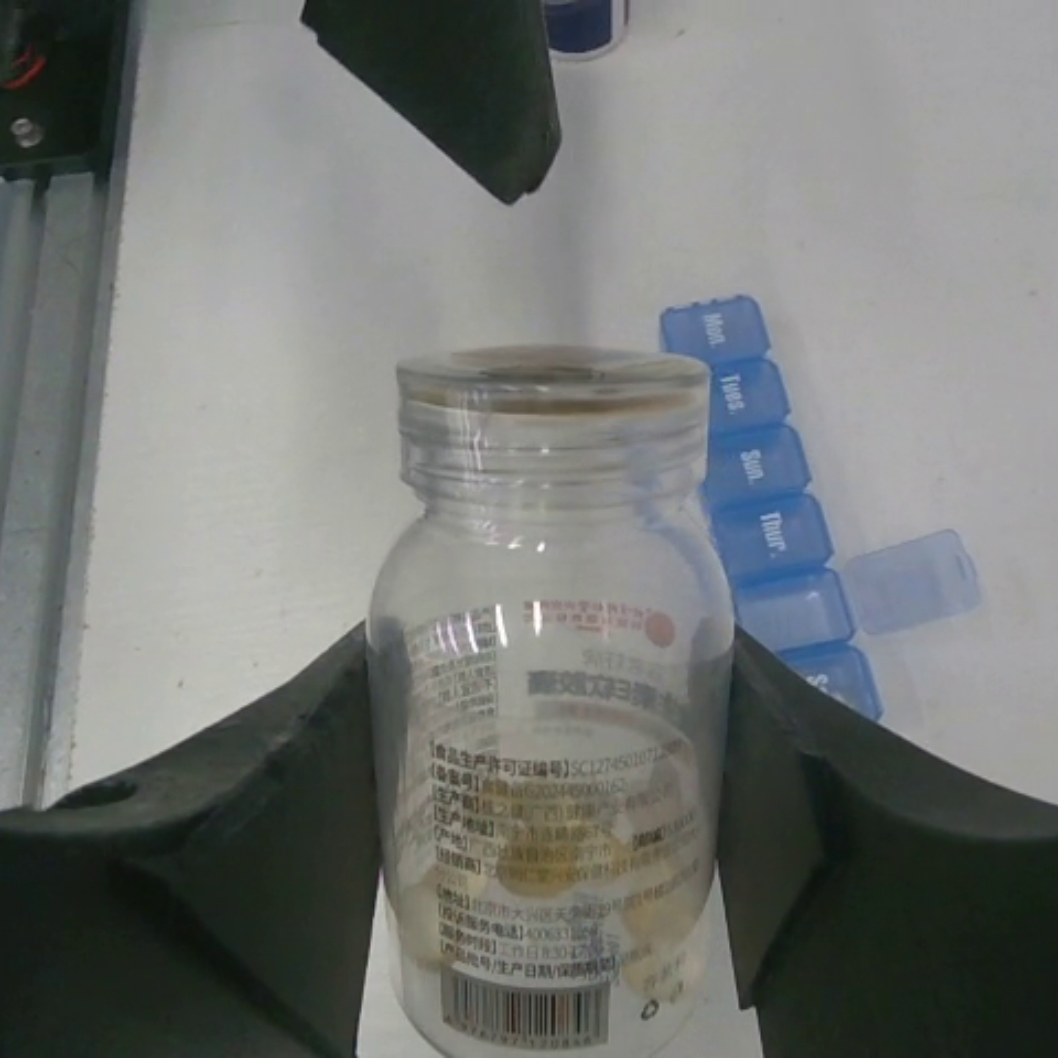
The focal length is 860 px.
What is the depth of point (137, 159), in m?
0.409
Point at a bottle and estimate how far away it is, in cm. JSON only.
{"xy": [549, 629], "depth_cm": 9.8}
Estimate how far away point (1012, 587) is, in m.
0.315
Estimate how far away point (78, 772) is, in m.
0.311
